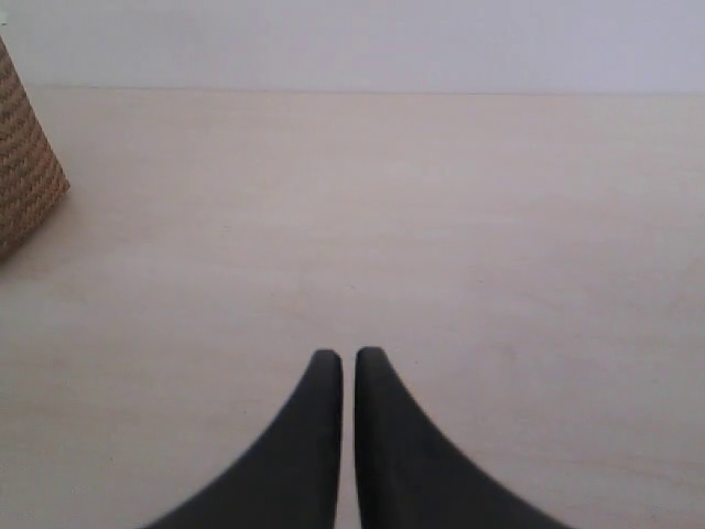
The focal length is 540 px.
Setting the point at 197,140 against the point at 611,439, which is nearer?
the point at 611,439

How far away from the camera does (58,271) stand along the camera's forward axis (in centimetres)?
43.0

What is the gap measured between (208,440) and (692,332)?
0.293 metres

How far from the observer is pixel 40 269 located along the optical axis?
17.09 inches

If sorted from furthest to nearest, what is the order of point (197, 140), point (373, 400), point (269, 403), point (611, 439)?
point (197, 140) → point (269, 403) → point (611, 439) → point (373, 400)

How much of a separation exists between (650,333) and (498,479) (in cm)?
14.2

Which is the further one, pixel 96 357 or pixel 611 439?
pixel 96 357

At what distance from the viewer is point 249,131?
605mm

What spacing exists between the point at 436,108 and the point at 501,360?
14.21 inches

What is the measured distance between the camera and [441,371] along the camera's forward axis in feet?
1.067

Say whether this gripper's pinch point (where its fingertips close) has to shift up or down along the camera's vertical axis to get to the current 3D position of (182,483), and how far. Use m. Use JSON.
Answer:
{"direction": "down", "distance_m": 0.093}

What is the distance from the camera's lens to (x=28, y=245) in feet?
1.512

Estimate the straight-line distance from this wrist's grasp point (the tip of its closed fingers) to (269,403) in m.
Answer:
0.212

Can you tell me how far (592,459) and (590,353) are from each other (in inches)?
2.77

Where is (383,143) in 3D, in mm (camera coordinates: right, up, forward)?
(34, 101, 556)

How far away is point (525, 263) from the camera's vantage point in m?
0.394

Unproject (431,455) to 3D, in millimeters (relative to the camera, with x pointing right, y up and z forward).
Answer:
(11, -30, 76)

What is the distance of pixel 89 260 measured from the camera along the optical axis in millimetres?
438

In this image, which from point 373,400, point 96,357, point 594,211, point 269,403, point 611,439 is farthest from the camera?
point 594,211

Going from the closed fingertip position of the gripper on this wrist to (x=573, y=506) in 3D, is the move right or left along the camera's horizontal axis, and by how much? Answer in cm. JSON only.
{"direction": "right", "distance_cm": 10.5}

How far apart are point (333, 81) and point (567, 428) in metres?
0.496

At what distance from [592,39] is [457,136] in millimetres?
176

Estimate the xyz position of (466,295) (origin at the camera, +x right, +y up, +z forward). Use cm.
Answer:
(7.9, -3.7, 37.3)

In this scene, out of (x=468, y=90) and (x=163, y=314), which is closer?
(x=163, y=314)

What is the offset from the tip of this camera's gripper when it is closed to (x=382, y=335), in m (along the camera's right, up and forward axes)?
(0.021, -0.029, 0.231)

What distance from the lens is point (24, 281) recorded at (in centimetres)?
42.3

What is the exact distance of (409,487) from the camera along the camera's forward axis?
68 millimetres
